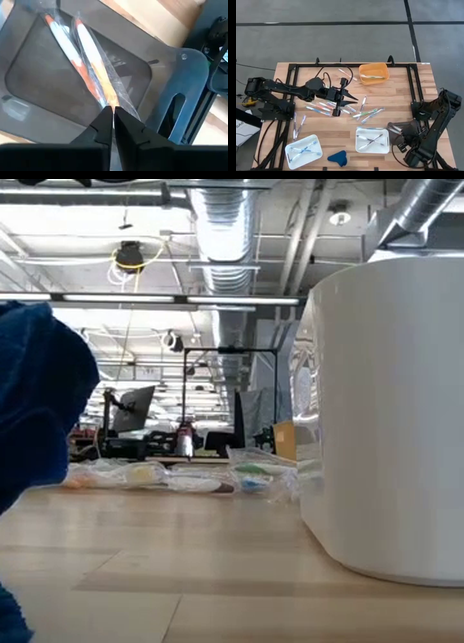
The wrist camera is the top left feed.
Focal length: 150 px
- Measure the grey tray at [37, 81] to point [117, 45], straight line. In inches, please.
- 5 inches.
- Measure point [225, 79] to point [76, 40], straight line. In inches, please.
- 9 inches.
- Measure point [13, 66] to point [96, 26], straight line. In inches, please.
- 4 inches.
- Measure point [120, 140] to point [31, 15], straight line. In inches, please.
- 7 inches.
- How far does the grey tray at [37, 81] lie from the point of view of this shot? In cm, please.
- 18 centimeters.
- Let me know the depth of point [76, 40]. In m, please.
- 0.19 meters.
